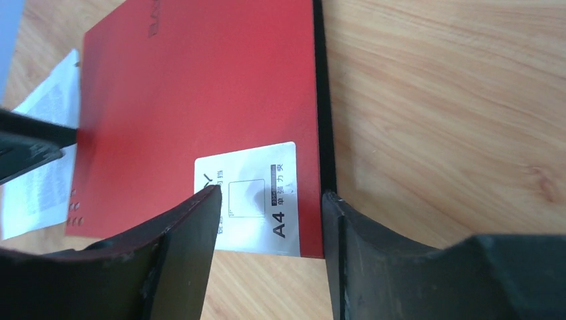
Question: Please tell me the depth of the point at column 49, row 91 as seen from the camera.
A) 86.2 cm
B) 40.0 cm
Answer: B)

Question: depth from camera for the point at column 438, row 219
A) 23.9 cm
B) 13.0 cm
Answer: B)

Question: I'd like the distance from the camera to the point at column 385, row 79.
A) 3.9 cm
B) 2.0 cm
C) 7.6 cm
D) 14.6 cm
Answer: D)

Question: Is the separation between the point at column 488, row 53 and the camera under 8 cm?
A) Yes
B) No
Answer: B)

